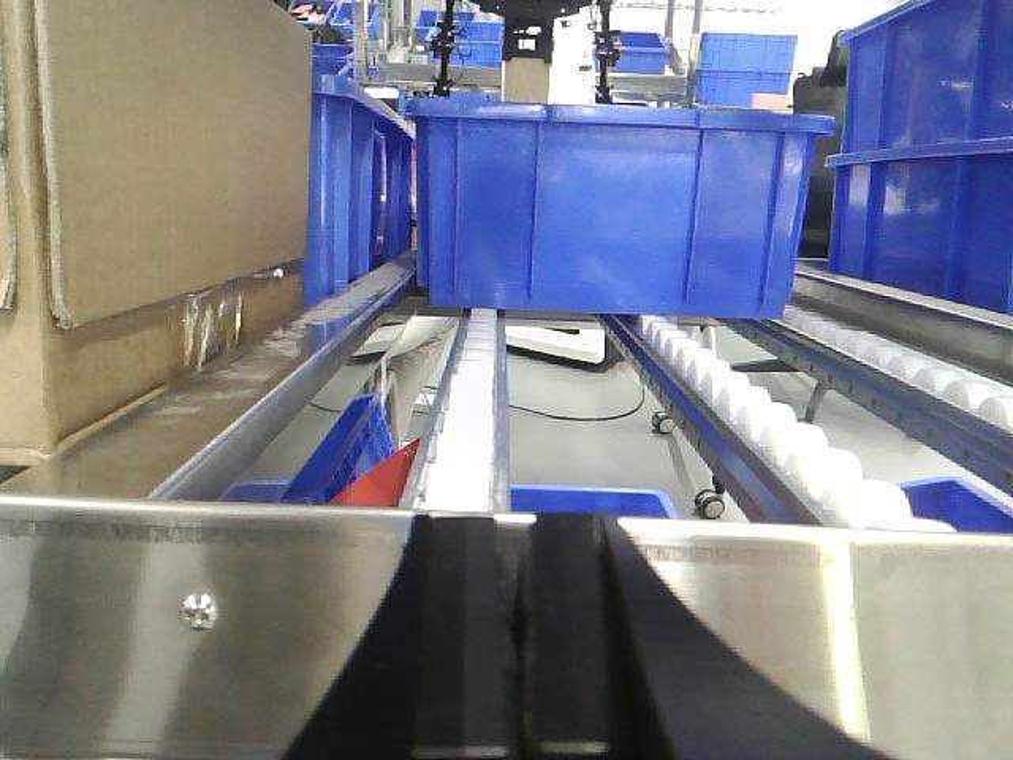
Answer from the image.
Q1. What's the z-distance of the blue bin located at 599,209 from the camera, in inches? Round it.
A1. The blue bin located at 599,209 sits 26 in from the camera.

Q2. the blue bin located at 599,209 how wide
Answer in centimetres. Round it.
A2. The blue bin located at 599,209 measures 18 cm across.

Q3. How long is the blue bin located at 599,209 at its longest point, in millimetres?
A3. From one end to the other, the blue bin located at 599,209 is roughly 332 mm.

